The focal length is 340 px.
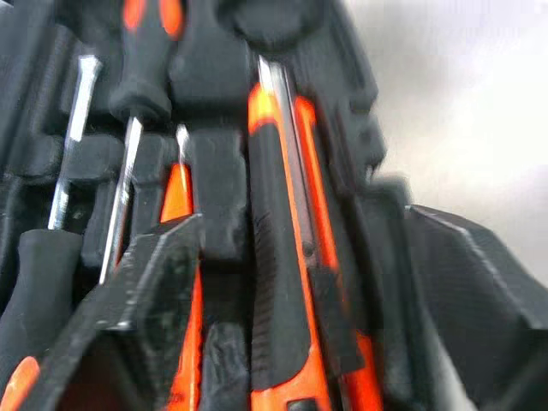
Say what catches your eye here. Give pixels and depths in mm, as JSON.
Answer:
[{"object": "screwdrivers", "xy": [121, 201], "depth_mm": 120}, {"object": "slim orange screwdriver", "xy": [189, 364], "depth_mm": 95}, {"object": "orange-and-black utility knife", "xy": [278, 282], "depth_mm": 98}]

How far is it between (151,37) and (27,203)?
8.9 centimetres

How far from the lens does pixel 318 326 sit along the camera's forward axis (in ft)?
0.321

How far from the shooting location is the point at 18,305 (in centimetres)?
10.0

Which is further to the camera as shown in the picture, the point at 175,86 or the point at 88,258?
the point at 175,86

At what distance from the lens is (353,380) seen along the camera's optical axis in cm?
9.2

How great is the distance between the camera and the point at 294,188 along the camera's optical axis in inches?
4.69

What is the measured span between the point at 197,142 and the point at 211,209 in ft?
0.096

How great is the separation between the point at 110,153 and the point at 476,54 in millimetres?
190

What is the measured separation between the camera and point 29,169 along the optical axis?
123 mm

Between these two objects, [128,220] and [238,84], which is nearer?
[128,220]

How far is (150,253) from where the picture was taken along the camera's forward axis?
0.070 m

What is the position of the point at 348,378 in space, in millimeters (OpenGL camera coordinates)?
(20, -47, -92)

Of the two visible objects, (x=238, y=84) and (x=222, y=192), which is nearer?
(x=222, y=192)

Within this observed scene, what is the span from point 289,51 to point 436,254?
4.47 inches

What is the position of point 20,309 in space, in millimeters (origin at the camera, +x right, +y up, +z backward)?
(-75, -31, -99)

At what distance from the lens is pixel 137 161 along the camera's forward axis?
0.125 meters

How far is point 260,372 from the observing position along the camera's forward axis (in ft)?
0.295
